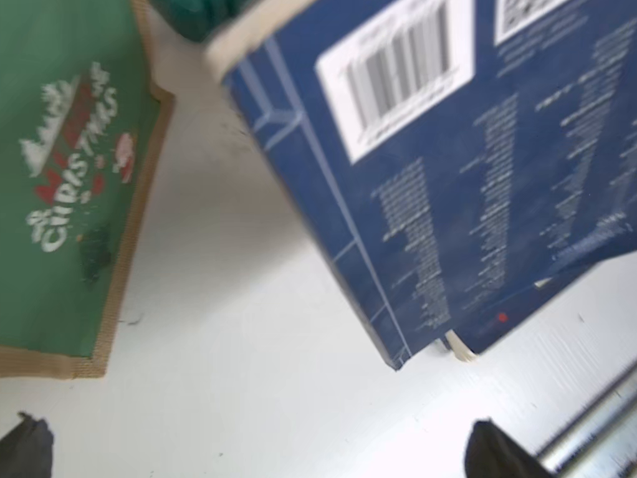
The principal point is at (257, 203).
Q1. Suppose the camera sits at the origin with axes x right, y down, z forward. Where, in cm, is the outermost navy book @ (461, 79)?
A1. (5.2, -3.1, 10.7)

